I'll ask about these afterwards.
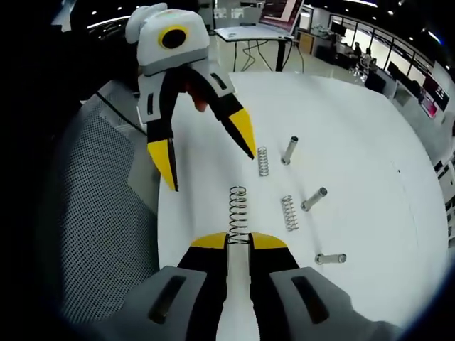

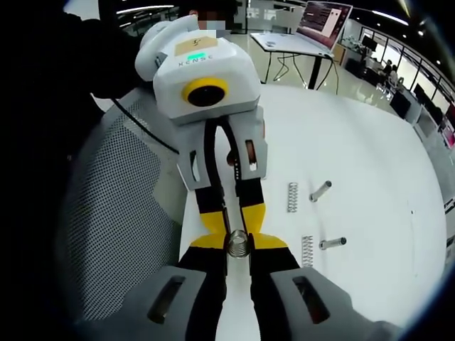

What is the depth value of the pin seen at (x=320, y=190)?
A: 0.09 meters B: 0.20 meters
B

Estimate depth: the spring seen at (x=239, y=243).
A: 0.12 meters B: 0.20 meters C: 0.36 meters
A

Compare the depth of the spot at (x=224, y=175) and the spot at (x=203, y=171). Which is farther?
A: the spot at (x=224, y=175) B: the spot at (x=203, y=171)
A

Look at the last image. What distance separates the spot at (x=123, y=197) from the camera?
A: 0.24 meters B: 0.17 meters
B

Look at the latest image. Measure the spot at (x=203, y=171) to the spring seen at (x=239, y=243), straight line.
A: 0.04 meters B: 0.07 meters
B

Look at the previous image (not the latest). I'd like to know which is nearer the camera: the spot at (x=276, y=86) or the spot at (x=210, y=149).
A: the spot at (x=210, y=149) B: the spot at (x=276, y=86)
A

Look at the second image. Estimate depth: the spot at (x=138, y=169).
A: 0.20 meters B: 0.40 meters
A

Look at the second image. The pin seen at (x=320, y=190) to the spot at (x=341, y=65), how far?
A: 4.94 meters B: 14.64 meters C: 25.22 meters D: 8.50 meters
A

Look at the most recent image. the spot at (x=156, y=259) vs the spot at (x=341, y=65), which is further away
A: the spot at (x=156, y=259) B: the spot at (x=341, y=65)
B

